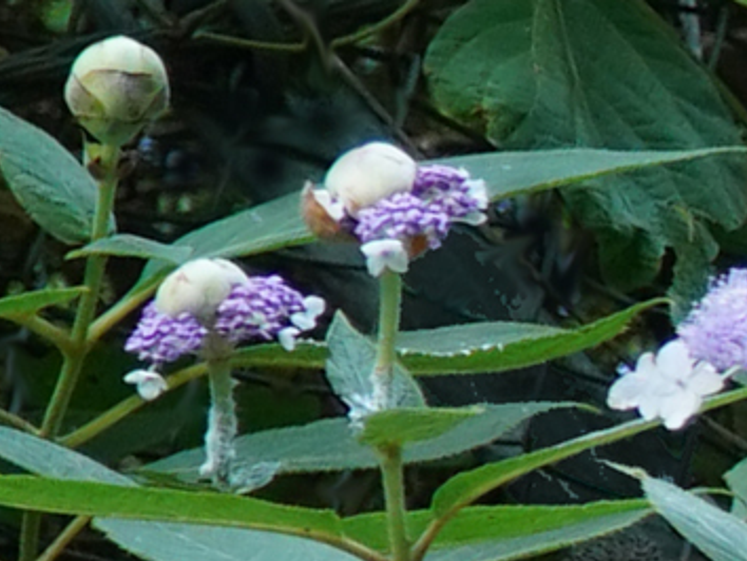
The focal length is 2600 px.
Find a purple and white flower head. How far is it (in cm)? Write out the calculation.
Pixel: (214, 317)
Edges: (125, 342), (319, 298)
Apparent span = sqrt((319 - 125)^2 + (342 - 298)^2) = 199 px
Actual span ≈ 4.9 cm
Depth = focal length * actual span / apparent span = 2600 * 4.9 / 199 = 64.0 cm
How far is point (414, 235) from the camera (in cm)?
59.6
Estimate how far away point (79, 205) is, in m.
0.82
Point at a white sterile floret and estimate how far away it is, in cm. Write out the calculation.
Pixel: (665, 387)
Edges: (608, 397), (720, 376)
Apparent span = sqrt((720 - 608)^2 + (397 - 376)^2) = 114 px
Actual span ≈ 2.5 cm
Depth = focal length * actual span / apparent span = 2600 * 2.5 / 114 = 57.0 cm
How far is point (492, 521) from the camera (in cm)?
65.6
